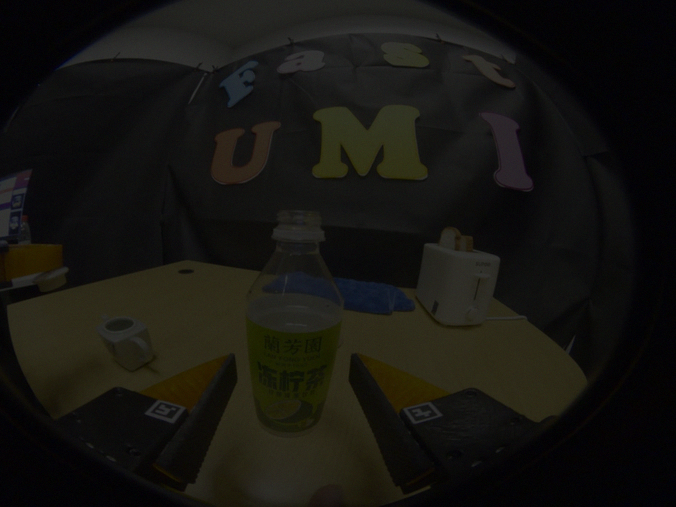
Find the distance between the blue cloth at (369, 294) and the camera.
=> 54.1cm
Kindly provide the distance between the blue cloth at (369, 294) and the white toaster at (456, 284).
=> 22.0cm
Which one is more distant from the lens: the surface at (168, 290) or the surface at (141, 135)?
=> The surface at (141, 135)
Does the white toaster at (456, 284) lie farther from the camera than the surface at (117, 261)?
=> No
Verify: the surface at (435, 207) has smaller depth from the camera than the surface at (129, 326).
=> No
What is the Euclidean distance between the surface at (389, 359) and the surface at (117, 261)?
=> 108.5cm
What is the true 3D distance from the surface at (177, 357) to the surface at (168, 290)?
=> 34.0cm
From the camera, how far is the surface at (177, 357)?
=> 21.7cm
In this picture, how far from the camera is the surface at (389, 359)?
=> 29.6cm
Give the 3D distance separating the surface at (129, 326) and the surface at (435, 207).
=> 73.5cm
